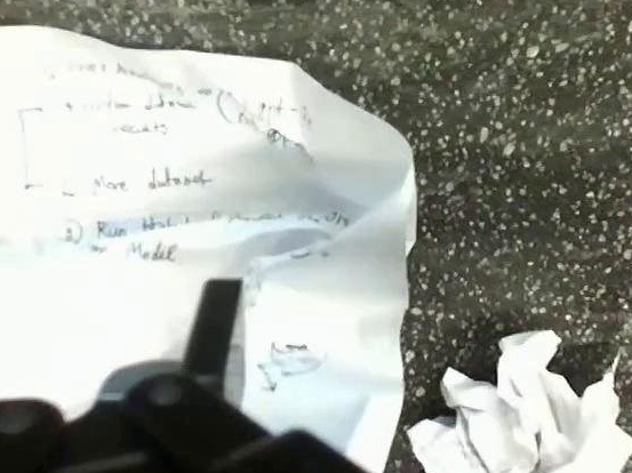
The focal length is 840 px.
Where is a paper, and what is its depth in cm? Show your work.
Position in the image: (534, 440)
Edge pixels: (424, 421), (619, 411)
Apparent size = √((619 − 424)² + (421 − 411)²) = 195 px
Real size ≈ 6.7 cm
Depth = focal length × real size / apparent size = 840 × 6.7 / 195 = 28.9 cm
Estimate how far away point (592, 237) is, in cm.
28.6
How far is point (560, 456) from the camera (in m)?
0.266
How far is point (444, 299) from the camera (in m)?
0.292
